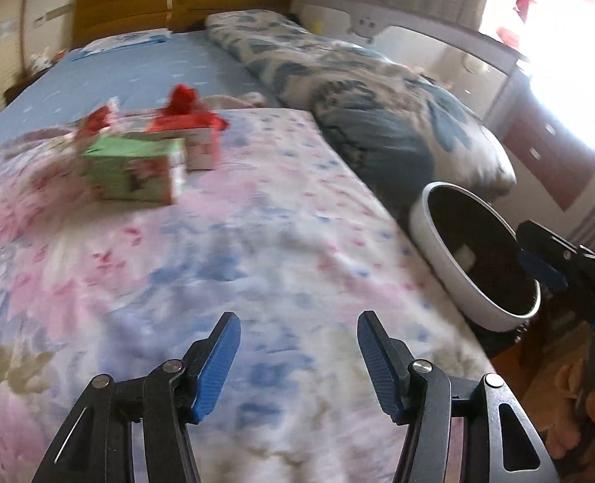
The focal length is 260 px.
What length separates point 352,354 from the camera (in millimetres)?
149

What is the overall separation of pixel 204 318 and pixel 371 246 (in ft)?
0.47

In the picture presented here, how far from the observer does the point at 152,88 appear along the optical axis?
1.825 ft

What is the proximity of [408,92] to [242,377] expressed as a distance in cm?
57.6

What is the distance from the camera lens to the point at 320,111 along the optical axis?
0.43 meters

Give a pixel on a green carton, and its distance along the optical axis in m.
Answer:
(134, 172), 0.171 m

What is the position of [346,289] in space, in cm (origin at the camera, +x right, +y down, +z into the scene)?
(3.4, 3.4, 17.9)

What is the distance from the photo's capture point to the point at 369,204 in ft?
0.83

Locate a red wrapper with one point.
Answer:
(182, 98)

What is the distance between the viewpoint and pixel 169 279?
155 mm

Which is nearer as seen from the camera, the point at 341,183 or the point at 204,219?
the point at 204,219

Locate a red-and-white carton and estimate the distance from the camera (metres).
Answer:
[201,139], 0.208 metres

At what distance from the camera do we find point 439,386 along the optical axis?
61mm

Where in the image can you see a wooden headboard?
(182, 11)

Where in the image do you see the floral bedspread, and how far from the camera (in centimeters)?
(233,243), 18.5 centimeters

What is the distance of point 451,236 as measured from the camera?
34.6 centimetres

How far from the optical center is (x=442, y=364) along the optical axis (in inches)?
5.97

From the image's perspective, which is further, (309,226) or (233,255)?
(309,226)

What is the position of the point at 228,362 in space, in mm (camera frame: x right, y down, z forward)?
(-28, 48, 94)

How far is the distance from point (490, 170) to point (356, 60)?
1.870 ft

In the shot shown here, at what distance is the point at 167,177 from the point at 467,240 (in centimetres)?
39.9

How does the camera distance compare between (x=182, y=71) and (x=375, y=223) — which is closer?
(x=375, y=223)
